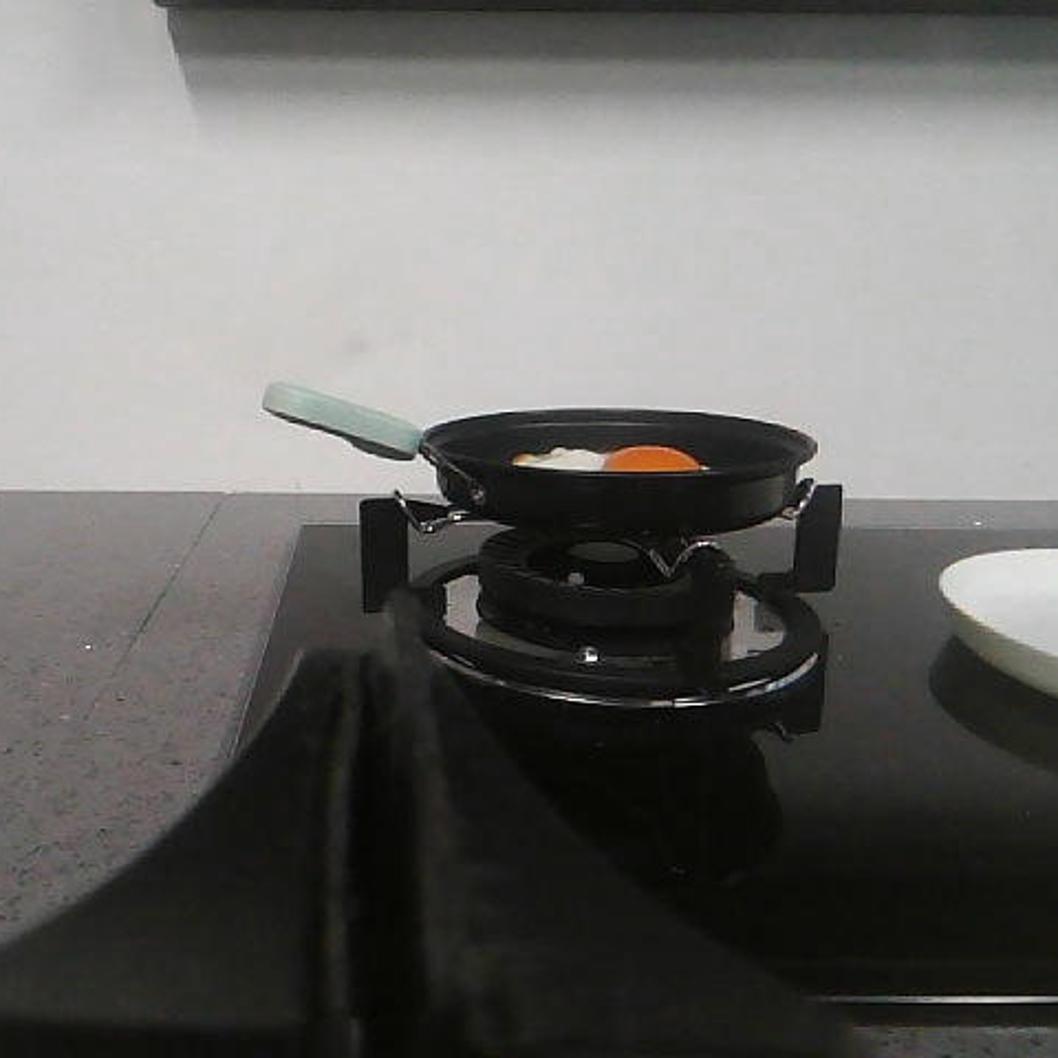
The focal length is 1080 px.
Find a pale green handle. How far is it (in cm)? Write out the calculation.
Location: (338, 417)
Edge pixels: (266, 396), (420, 448)
Span in the image = sqrt((420 - 266)**2 + (448 - 396)**2) = 163 px
Physical span ~ 6.2 cm
Distance = focal length * physical span / span in the image = 1080 * 6.2 / 163 = 41.1 cm
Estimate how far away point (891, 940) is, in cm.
27.4
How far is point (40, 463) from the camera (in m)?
0.756
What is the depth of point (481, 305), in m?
0.723
